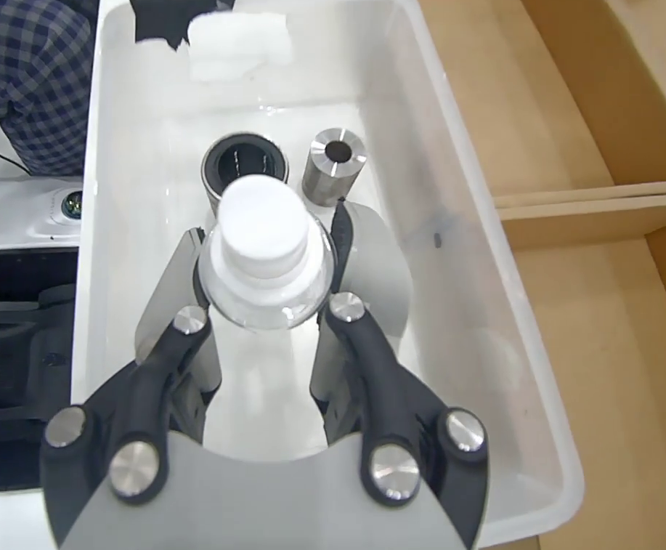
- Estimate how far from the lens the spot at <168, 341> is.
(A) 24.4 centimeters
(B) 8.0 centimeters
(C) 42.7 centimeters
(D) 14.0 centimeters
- B
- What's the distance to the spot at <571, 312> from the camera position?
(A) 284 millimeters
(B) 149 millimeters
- A
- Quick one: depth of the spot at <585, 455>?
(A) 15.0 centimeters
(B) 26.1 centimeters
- B
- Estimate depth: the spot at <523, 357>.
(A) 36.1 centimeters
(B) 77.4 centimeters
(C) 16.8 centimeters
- C
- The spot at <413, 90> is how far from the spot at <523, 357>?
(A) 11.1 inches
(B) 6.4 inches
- B
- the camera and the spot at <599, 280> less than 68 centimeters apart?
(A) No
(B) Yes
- B
